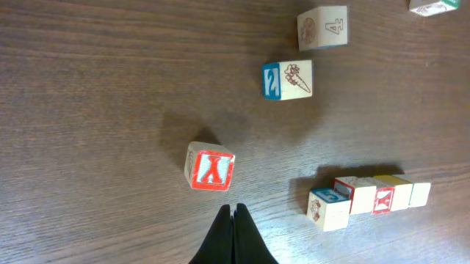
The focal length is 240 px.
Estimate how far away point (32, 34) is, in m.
0.152
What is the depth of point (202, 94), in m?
0.197
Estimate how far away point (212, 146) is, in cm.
19.4
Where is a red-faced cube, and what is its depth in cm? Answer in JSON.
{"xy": [209, 158], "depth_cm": 17.7}
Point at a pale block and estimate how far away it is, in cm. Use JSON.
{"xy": [328, 204], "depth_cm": 23.2}
